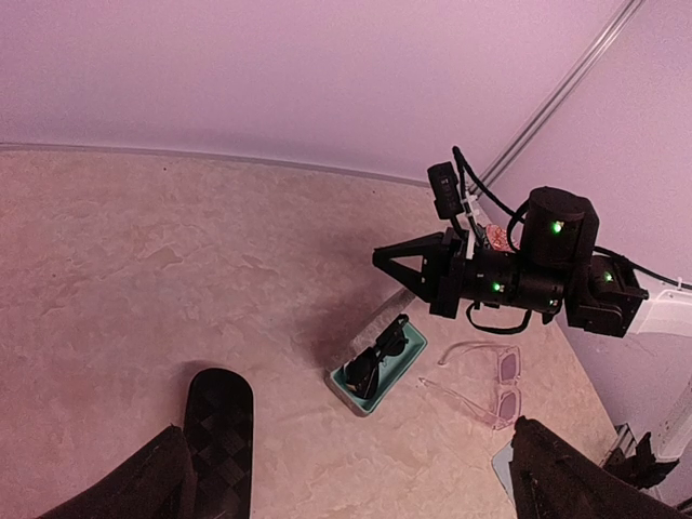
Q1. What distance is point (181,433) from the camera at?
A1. 9 cm.

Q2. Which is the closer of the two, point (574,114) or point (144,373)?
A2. Point (144,373).

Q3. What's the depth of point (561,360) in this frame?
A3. 69 cm.

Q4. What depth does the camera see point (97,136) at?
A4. 47 cm.

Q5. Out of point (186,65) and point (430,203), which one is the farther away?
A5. Point (430,203).

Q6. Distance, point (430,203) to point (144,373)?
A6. 67 cm.

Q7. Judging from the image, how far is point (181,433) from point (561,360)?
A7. 80 cm.

